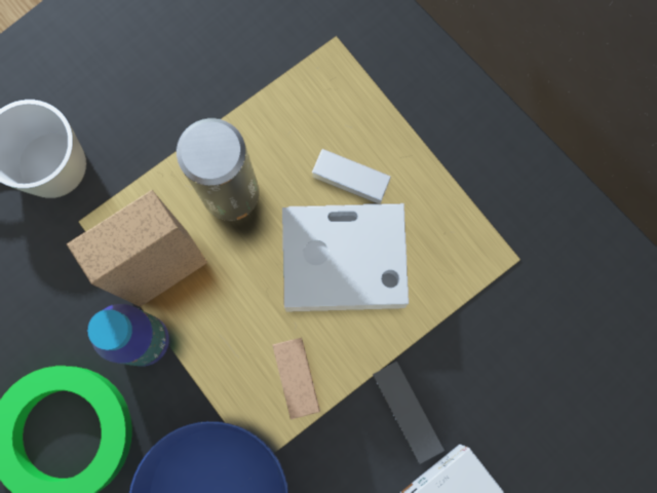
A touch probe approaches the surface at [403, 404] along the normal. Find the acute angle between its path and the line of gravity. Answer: 0°.
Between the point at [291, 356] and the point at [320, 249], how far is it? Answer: 9.8 centimeters.
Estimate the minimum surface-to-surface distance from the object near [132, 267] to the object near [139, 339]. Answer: 0.6 centimeters.
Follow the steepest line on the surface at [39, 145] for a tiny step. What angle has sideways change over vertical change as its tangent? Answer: 90°.
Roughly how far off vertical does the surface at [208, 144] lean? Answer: 90°.
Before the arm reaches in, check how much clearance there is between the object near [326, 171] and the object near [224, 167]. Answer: 5.0 centimeters.
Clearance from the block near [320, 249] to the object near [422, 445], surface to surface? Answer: 4.7 centimeters.
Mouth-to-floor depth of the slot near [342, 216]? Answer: 1.9 centimeters.
